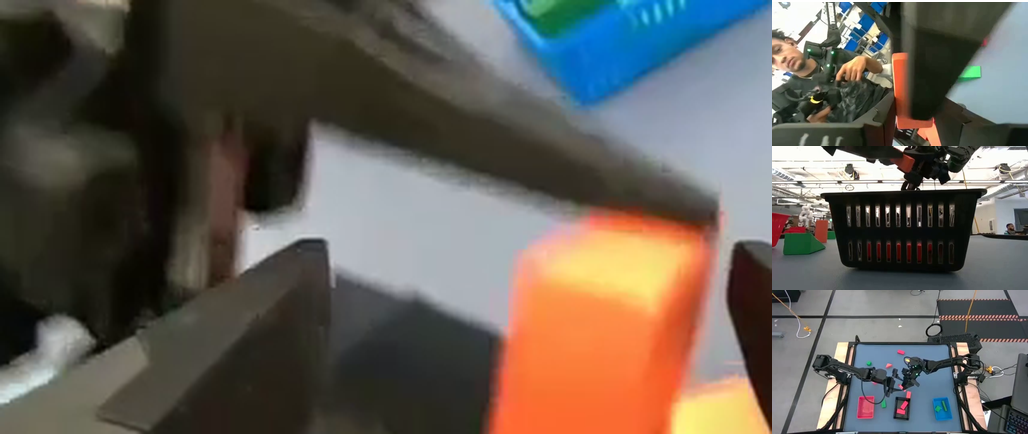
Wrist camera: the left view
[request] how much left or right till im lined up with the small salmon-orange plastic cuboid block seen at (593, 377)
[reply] 0.006 m right.
